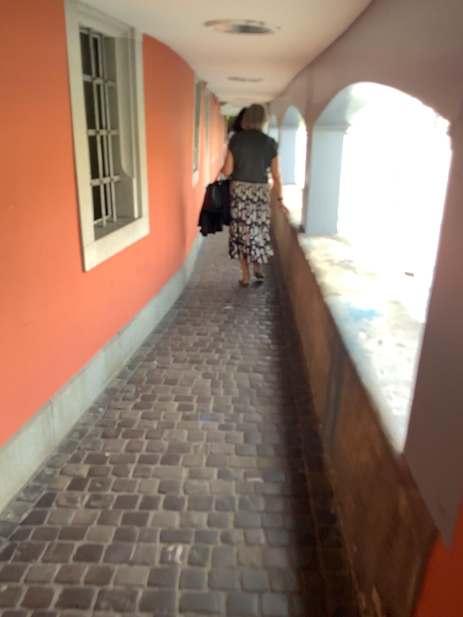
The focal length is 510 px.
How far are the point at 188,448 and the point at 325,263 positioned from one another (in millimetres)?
1610

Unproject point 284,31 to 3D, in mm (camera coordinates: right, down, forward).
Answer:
(300, -1502, 2824)

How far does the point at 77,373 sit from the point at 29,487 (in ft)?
1.99

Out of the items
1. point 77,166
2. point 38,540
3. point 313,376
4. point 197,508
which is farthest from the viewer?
point 313,376

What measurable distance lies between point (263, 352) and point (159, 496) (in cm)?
153

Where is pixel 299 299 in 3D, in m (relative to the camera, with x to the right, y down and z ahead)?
(0.44, -0.02, 3.29)

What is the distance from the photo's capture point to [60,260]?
2.33 meters

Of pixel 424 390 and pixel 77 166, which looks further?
pixel 77 166

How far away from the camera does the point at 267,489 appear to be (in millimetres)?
2168

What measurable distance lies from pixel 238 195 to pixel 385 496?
349cm

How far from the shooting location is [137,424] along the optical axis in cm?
261

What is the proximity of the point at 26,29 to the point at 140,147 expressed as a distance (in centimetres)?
135

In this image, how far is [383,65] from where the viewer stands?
6.01ft

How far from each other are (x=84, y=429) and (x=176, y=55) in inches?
107

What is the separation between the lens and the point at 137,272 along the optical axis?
11.2 ft

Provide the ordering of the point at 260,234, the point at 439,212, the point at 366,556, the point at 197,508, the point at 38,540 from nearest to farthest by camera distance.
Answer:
the point at 439,212
the point at 366,556
the point at 38,540
the point at 197,508
the point at 260,234

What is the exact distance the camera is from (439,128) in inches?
93.3

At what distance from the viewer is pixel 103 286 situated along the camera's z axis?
2.87 m

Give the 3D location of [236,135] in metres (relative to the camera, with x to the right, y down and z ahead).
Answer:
(0.05, -1.46, 4.47)

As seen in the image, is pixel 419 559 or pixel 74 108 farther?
pixel 74 108

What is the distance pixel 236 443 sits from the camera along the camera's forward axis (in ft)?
8.13

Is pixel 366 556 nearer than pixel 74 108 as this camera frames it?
Yes

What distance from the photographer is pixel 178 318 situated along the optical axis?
13.3 ft
